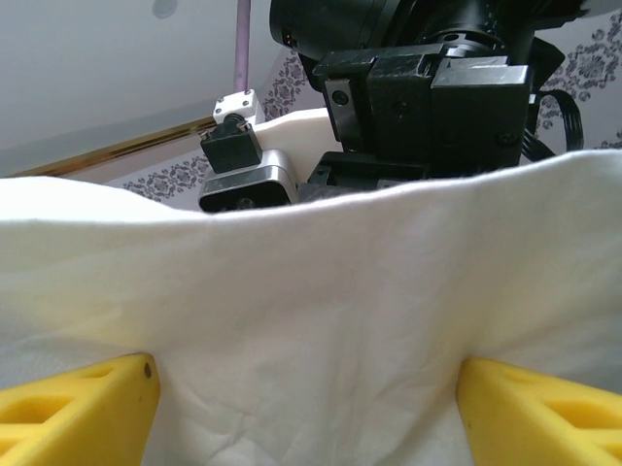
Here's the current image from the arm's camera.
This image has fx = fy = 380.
Q1. How far off is pixel (26, 258) from whoever took this picture, in centimeters?
A1. approx. 7.8 centimeters

Q2. Is the napkin at (311, 291) nearer to the camera than pixel (47, 121), or the other way round?
A2. the napkin at (311, 291)

Q3. closer to camera: pixel (362, 303) or pixel (100, 111)?
A3. pixel (362, 303)

Q4. Distance between the napkin at (311, 291) and pixel (100, 111) please
In centimeters, please.
A4. approx. 202.5 centimeters

Q5. I need to know: is pixel (108, 138) over 300 centimeters from the camera?
A5. no

Q6. i need the depth for pixel (415, 351)
In centimeters, please.
A6. approx. 8.4 centimeters

